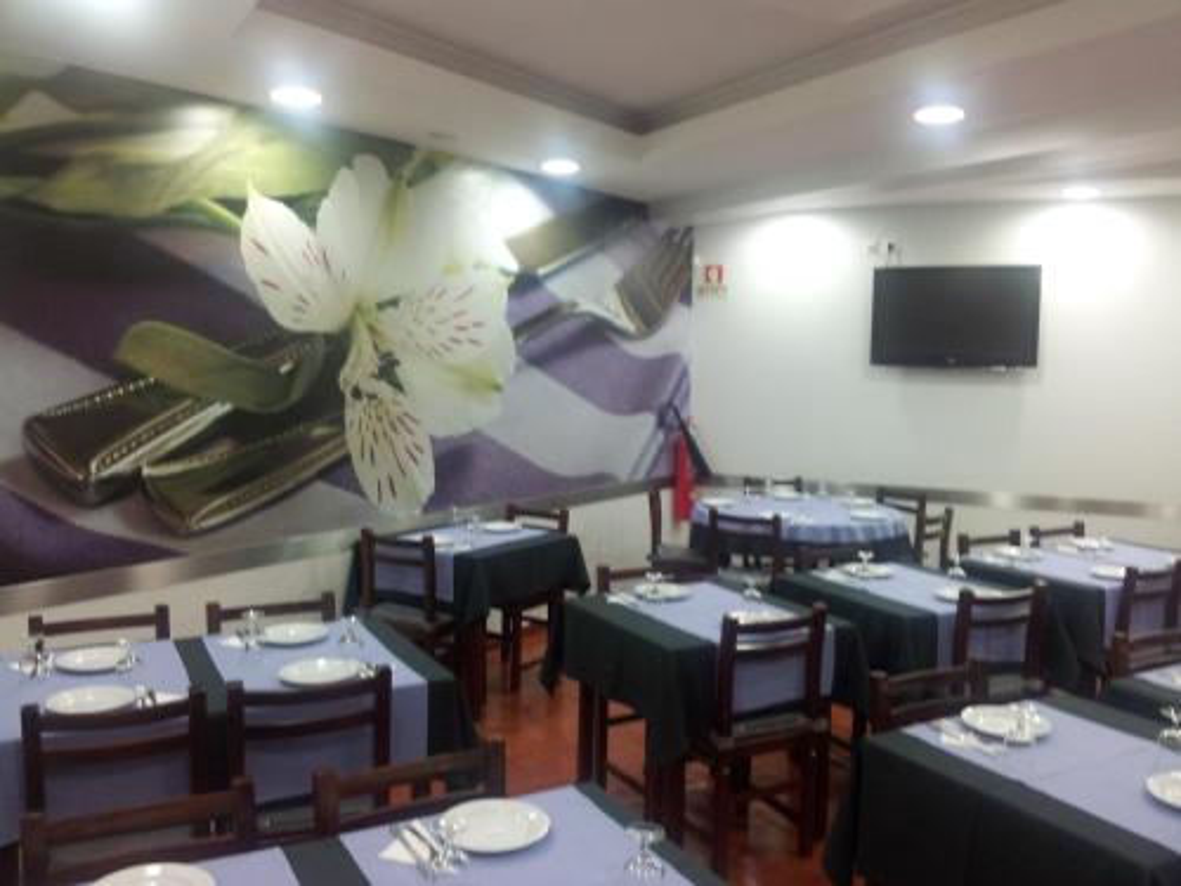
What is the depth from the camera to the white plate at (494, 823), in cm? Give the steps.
Opposite edges: (438, 825), (551, 825)
Real span across the view ≈ 22.0 cm
Apparent span = 551 - 438 = 113 px
Focal length ≈ 1000 px
Distance = focal length · real span / apparent span = 1000 · 22.0 / 113 = 194.7 cm
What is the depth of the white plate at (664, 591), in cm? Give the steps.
Opposite edges: (632, 591), (690, 592)
Real span across the view ≈ 21.9 cm
Apparent span = √((690 - 632)² + (592 - 591)²) = 58 px
Distance = focal length · real span / apparent span = 1000 · 21.9 / 58 = 377.6 cm
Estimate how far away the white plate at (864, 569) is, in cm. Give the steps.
Opposite edges: (841, 569), (893, 572)
Real span across the view ≈ 21.7 cm
Apparent span = √((893 - 841)² + (572 - 569)²) = 52 px
Distance = focal length · real span / apparent span = 1000 · 21.7 / 52 = 417.3 cm
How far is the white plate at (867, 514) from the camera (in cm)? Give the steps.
Opposite edges: (849, 513), (886, 513)
Real span across the view ≈ 20.4 cm
Apparent span = 886 - 849 = 37 px
Distance = focal length · real span / apparent span = 1000 · 20.4 / 37 = 551.4 cm
